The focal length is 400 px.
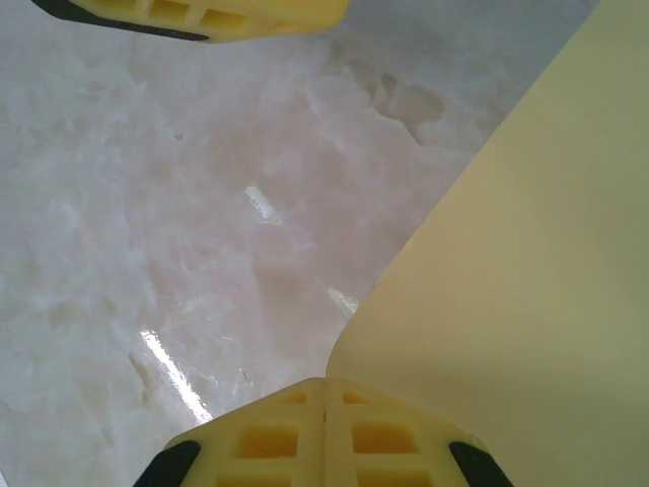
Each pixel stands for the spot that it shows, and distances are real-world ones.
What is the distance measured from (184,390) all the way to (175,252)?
69 millimetres

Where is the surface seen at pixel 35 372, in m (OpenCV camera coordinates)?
(-0.149, 0.064, 0.203)

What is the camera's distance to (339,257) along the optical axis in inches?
7.64

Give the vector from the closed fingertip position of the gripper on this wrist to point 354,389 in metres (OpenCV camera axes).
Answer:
(0.006, -0.006, -0.010)

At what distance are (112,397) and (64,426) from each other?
0.03 m

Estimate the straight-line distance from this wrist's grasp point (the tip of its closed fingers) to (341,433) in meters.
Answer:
0.03

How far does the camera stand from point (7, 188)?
0.759 feet

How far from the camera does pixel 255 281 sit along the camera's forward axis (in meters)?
0.20

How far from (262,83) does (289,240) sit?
92 mm

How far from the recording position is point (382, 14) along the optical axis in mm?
220

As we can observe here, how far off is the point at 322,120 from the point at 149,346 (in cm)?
14.6

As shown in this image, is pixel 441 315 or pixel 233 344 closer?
pixel 441 315

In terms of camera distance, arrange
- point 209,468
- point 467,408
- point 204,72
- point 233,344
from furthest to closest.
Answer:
point 204,72 > point 233,344 > point 467,408 > point 209,468

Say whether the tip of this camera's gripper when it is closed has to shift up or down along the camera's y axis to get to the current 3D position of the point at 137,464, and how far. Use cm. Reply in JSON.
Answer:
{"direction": "down", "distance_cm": 6.7}

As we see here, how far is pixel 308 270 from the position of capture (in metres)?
0.20

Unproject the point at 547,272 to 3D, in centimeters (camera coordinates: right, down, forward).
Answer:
(4.6, 0.5, 8.2)

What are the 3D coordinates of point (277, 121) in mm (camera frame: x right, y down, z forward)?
(-26, -68, 215)

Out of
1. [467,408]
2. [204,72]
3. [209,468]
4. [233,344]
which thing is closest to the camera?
[209,468]

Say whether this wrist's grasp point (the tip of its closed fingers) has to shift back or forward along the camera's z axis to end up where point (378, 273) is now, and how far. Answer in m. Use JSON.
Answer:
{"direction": "forward", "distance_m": 0.096}

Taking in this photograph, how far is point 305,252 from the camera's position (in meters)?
0.20

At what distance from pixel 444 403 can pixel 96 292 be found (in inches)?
7.54

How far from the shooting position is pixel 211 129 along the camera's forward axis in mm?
220

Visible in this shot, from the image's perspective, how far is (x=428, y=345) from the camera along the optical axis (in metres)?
0.09

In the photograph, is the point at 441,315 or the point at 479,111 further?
the point at 479,111

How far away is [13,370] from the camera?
8.08 inches

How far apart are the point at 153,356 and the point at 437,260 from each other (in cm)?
16.2

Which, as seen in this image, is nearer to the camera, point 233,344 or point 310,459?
point 310,459
